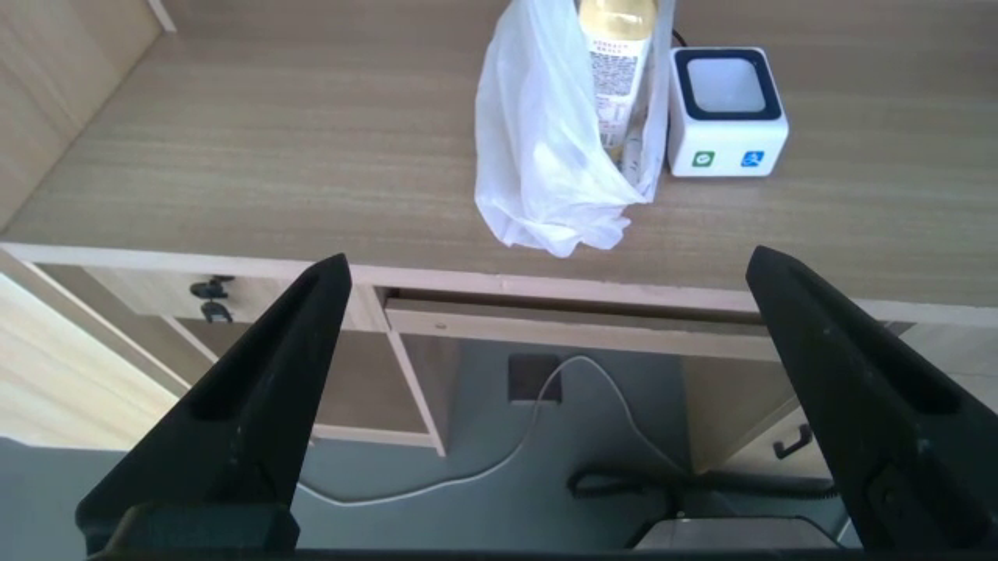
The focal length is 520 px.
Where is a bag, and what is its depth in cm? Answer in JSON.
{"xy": [555, 194], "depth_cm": 35.6}
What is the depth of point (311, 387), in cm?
10.4
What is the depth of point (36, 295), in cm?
48.5
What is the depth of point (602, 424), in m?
1.044
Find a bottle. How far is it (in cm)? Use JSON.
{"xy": [621, 25], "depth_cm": 37.9}
